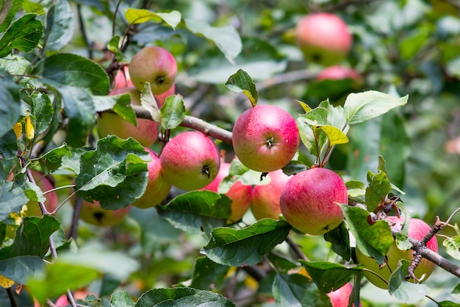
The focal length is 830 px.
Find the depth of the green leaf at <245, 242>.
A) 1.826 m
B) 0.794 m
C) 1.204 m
B
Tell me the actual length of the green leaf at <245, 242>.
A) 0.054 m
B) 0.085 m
B
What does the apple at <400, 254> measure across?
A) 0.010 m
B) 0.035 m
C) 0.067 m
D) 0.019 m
C
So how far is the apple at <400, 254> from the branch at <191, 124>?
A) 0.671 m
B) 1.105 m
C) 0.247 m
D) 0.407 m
C
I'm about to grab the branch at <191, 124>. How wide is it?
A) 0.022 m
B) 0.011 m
B
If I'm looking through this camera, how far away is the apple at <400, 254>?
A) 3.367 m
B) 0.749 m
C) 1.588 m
B
